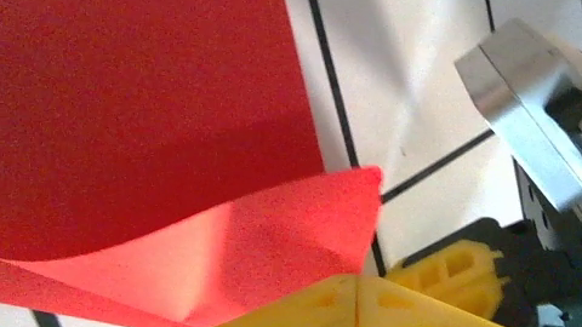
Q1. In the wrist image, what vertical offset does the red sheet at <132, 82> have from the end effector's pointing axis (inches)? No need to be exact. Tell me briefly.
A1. Roughly 1 inch up.

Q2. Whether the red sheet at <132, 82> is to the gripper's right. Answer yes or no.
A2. No

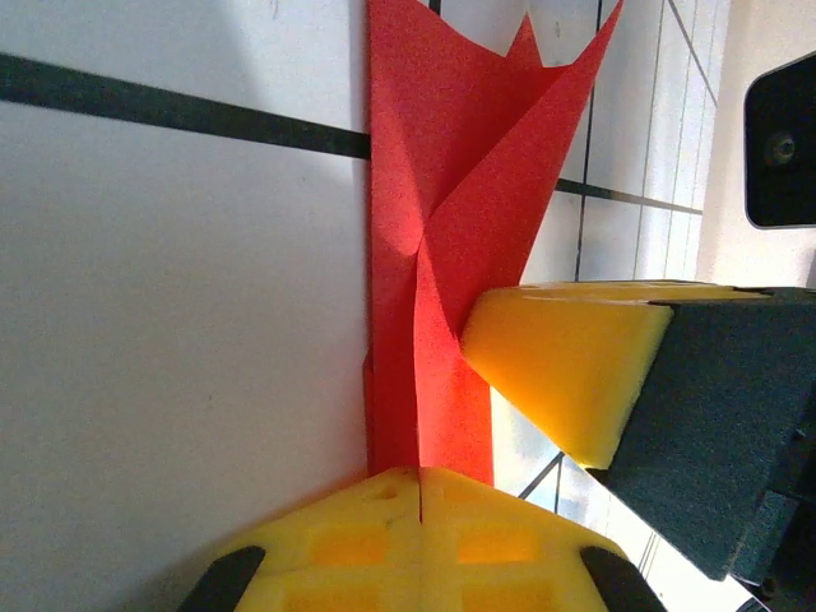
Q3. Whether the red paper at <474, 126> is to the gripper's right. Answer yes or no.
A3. Yes

